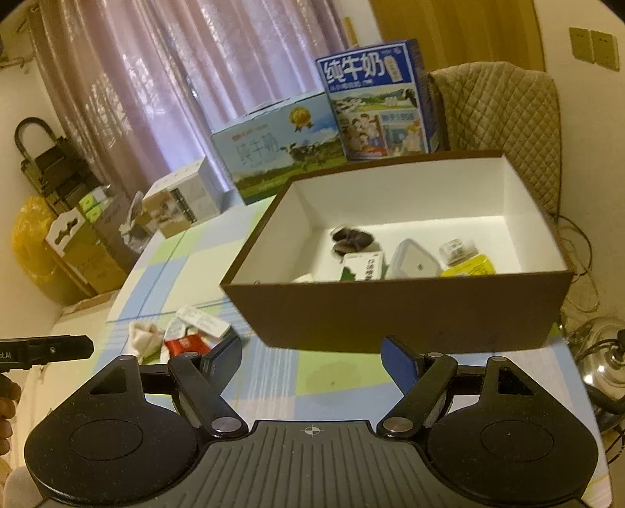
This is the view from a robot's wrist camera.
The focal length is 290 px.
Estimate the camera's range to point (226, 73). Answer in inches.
Looks like 48.4 in.
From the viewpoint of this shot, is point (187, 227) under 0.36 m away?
Nope.
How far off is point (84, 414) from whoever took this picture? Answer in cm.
Its depth is about 4.7 cm.
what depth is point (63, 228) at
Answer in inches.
Maybe 45.8 in.
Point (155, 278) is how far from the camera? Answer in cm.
Looks like 59.8 cm.
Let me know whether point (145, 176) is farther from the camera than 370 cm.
Nope.
